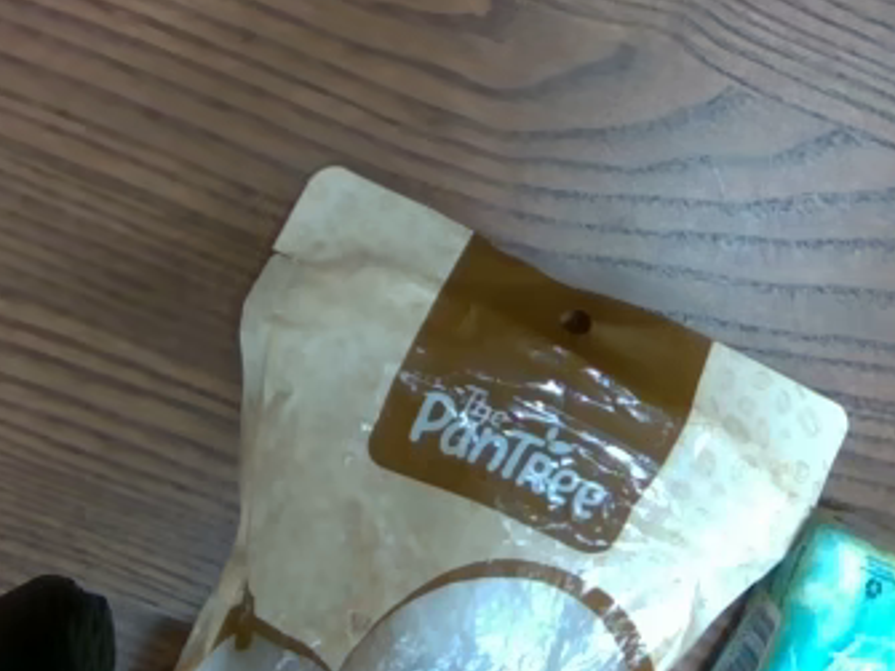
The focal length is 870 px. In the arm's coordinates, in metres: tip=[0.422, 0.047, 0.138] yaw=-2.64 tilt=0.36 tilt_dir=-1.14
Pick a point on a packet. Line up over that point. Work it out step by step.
Packet: at (532, 469)
Where the gripper would land: (497, 411)
Offset right in the image ~ 0.009 m
Offset up in the image ~ -0.015 m
Image right, in the arm's axes = (cos(yaw), sin(yaw)) = (cos(-2.64), sin(-2.64)) = (-0.877, -0.481)
Image up, in the arm's axes = (-sin(yaw), cos(yaw)) = (0.481, -0.877)
Move = offset right * image right + offset up * image up = 0.009 * (-0.877, -0.481) + (-0.015) * (0.481, -0.877) = (-0.015, 0.009) m
New position = tip + move = (0.422, 0.047) + (-0.015, 0.009) = (0.407, 0.056) m
Length of the move = sqrt((-0.015)**2 + 0.009**2) = 0.017 m
Lined up before the move (within 0.02 m)? 0.017 < 0.02, so yes
